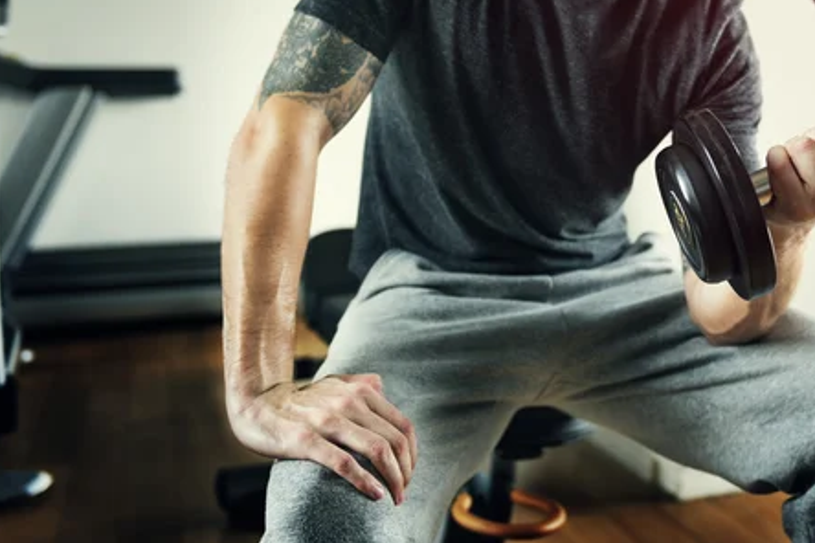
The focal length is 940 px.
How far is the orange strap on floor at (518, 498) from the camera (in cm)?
150.5
